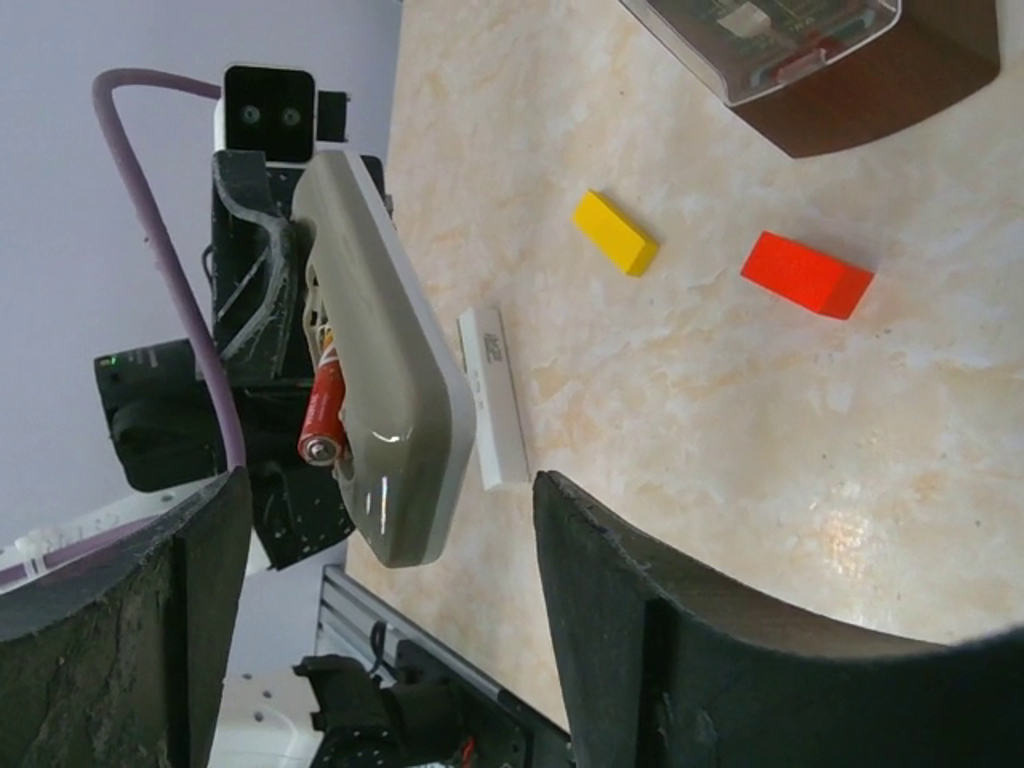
**After rotating the image 180 degrees, is the yellow block at column 620, row 239 on the right or left of the red battery at column 322, row 444?
[1] left
[2] right**
1

**Raising the minimum range of a depth filter until one of the red battery at column 322, row 444 or the little red block at column 789, row 268 is dropped, which goes first?
[1] the little red block
[2] the red battery**
2

**To approach the yellow block at column 620, row 239 from the side facing the little red block at column 789, row 268, do I come in from the left or right, in the camera view?
[1] left
[2] right**
2

**Would light from a torch held at the little red block at column 789, row 268 have to travel left or right across the picture to reach the red battery at column 322, row 444?
[1] left
[2] right**
1

**Would a depth camera at this viewpoint give the red battery at column 322, row 444 a lesser depth reading than the yellow block at column 620, row 239?
[1] yes
[2] no**
1

